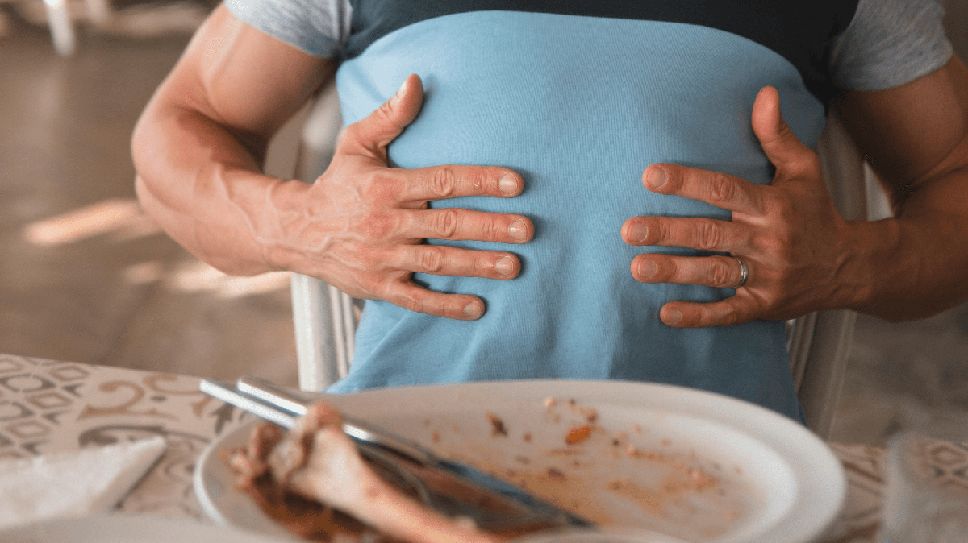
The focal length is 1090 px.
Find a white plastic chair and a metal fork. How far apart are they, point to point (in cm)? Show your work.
White plastic chair: pixel (805, 334), depth: about 82.9 cm
Metal fork: pixel (408, 463), depth: about 50.8 cm
Difference in the image plane: about 28.4 cm
Depth difference = 82.9 - 50.8 = 32.1 cm
Total distance = sqrt(difference in the image plane^2 + depth difference^2) = sqrt(28.4^2 + 32.1^2) = 42.9 cm
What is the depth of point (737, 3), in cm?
72.5
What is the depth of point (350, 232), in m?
0.75
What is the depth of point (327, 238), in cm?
76.2
